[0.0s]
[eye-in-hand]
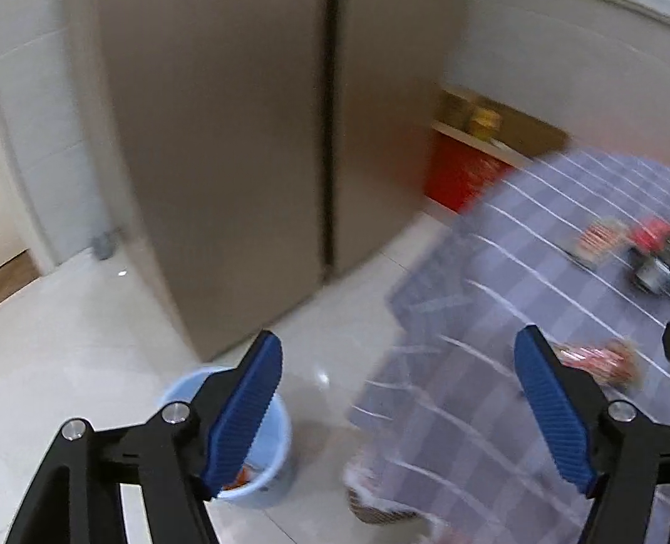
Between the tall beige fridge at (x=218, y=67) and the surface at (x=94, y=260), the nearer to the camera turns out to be the tall beige fridge at (x=218, y=67).
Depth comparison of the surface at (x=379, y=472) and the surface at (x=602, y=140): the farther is the surface at (x=602, y=140).
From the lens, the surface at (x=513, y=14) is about thirty-nine inches away.
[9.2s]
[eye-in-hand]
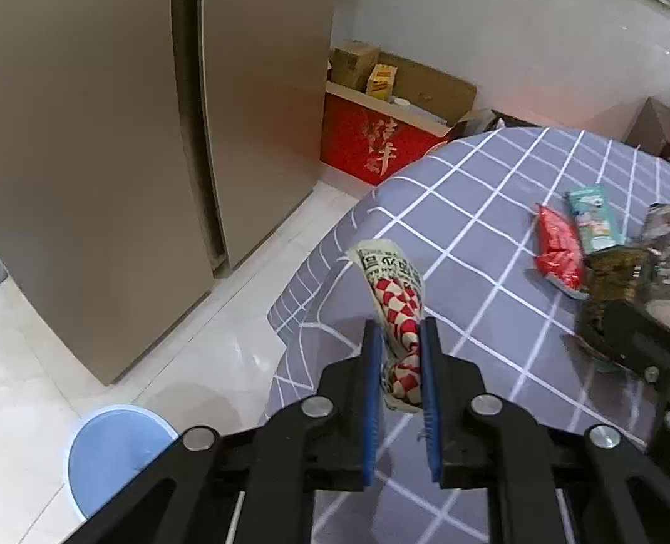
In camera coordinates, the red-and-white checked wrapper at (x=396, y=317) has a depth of five inches.
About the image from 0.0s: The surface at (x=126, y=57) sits seventeen inches from the camera.
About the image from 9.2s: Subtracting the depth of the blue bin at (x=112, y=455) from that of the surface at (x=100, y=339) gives four inches.
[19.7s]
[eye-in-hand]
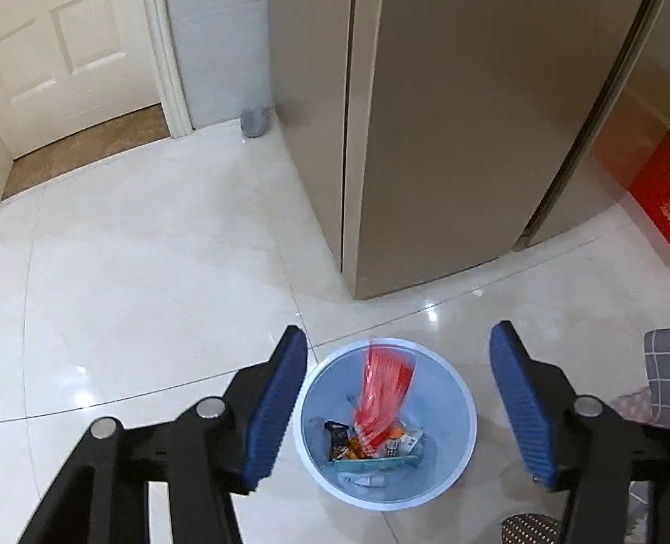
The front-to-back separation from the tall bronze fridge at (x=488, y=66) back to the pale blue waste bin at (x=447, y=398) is six inches.
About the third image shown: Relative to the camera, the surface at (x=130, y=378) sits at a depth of thirty inches.
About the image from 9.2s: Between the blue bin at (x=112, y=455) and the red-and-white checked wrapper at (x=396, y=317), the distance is twenty-nine inches.
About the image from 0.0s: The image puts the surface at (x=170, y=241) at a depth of twenty-six inches.
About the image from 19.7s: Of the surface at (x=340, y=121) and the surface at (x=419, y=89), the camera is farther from the surface at (x=340, y=121).
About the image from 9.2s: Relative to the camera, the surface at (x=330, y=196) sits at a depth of fifty inches.
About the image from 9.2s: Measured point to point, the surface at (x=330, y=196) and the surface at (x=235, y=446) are forty-eight inches apart.
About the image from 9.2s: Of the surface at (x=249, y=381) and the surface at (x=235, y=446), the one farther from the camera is the surface at (x=249, y=381).
